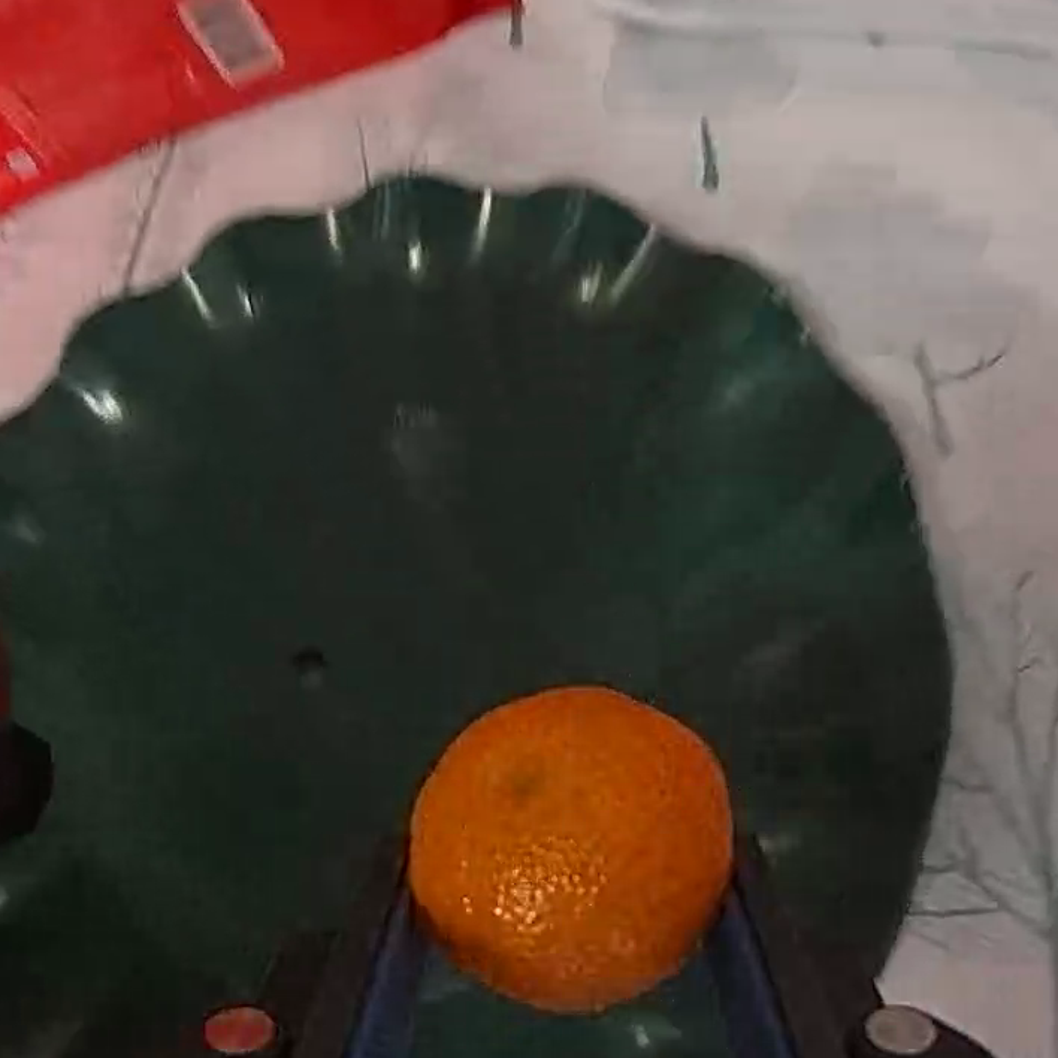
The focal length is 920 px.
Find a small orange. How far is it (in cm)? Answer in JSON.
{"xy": [574, 834], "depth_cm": 9.7}
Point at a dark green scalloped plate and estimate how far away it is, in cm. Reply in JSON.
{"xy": [432, 450], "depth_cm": 19.3}
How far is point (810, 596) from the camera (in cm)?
15.5
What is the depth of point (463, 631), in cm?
17.9
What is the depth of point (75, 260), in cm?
26.4
